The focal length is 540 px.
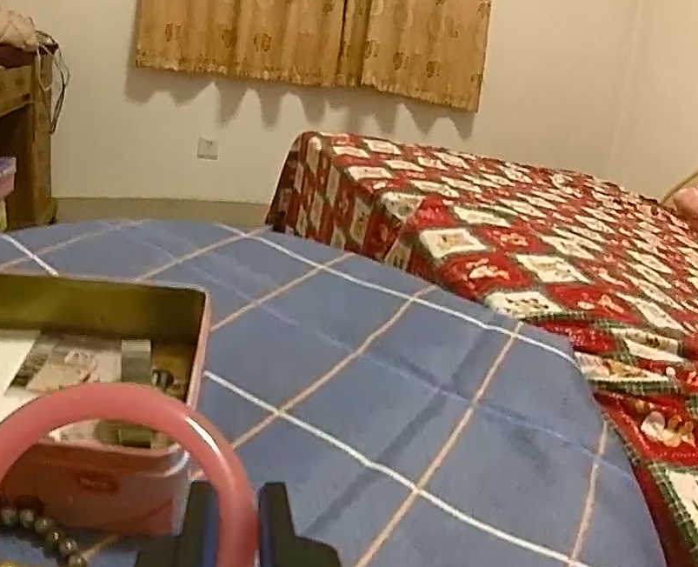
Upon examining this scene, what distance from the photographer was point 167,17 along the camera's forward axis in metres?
1.849

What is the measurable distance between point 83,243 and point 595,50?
9.264 ft

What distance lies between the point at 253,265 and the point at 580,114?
104.67 inches

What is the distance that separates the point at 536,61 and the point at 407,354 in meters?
2.504

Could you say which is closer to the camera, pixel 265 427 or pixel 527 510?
pixel 527 510

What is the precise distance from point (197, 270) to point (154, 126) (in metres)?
1.911

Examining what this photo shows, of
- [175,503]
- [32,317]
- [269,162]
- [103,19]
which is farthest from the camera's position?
[269,162]

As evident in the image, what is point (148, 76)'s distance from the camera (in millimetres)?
1989

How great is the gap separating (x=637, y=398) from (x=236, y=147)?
209.6cm

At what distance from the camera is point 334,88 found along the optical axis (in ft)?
7.354

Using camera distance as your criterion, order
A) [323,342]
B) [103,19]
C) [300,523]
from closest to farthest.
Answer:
1. [300,523]
2. [323,342]
3. [103,19]

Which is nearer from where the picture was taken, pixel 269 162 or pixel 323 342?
pixel 323 342

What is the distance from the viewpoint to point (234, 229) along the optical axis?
1.706 feet

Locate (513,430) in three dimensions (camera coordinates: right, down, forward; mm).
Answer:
(104, 86, 309)

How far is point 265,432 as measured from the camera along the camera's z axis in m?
0.272

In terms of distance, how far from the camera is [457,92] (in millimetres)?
2322

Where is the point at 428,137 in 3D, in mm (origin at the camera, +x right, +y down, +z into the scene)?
(391, -687, 2451)

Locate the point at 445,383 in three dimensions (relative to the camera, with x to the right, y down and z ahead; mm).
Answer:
(65, 64, 347)

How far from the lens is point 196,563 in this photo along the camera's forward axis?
0.075 m

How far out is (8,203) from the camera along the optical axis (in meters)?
1.699

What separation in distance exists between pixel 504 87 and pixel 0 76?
2.134m

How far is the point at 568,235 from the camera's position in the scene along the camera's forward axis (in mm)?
845

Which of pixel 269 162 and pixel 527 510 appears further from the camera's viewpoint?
pixel 269 162
